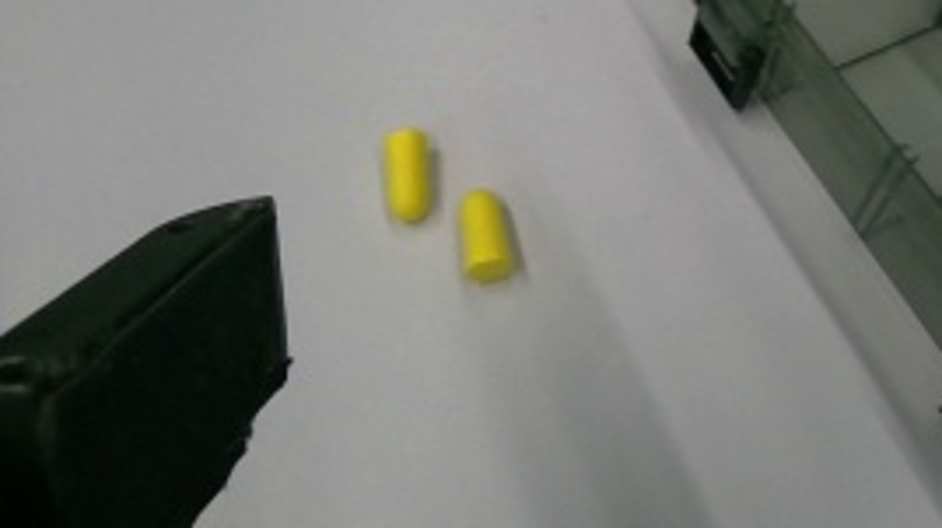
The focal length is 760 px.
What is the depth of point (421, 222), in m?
0.21
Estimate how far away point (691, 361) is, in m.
0.19
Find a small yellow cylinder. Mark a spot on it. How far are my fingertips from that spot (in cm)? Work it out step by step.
Where the fingertips would meet: pixel (636, 208), depth ≈ 11.2 cm
Small yellow cylinder: pixel (481, 215), depth ≈ 19.9 cm
Forward = object depth - fingertip depth = 19.9 - 11.2 = 8.7 cm
Right of the fingertips ≈ -3.4 cm
Down from the fingertips ≈ 0.7 cm
Straight-line distance = √(forward² + right² + down²) = √(8.7² + (-3.4)² + 0.7²) = 9.4 cm
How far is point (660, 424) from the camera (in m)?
0.18
